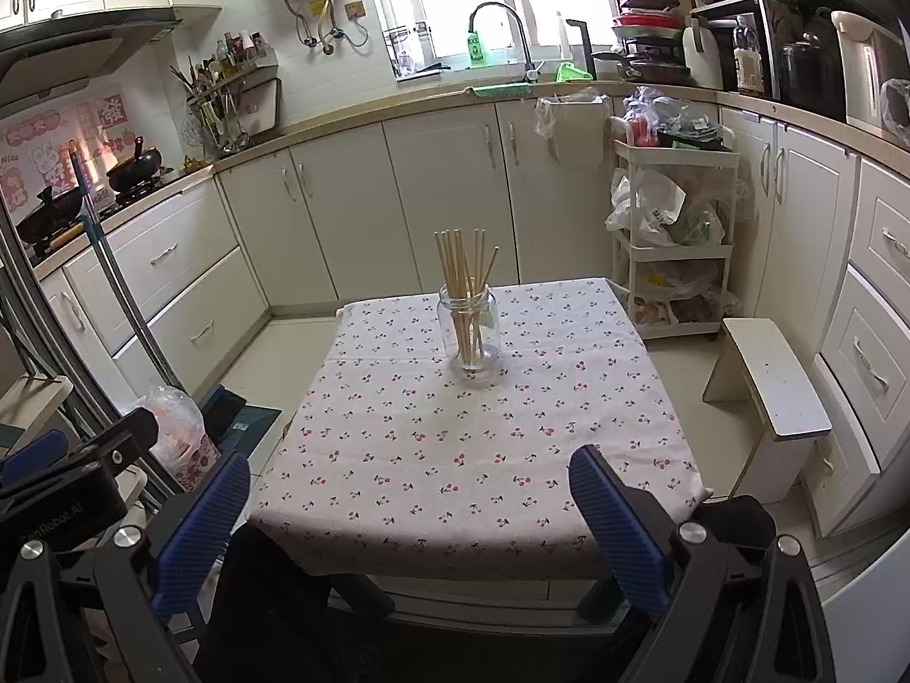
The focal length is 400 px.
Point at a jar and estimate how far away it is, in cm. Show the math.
Location: (469, 323)
Opposite edges: (441, 330), (497, 328)
Apparent span = √((497 − 441)² + (330 − 328)²) = 56 px
Real span ≈ 8.1 cm
Depth = focal length × real span / apparent span = 400 × 8.1 / 56 = 57.9 cm
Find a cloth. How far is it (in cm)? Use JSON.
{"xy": [408, 468], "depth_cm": 44.7}
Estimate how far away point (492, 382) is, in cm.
54.1
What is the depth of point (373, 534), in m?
0.379
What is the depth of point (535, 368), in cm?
54.2
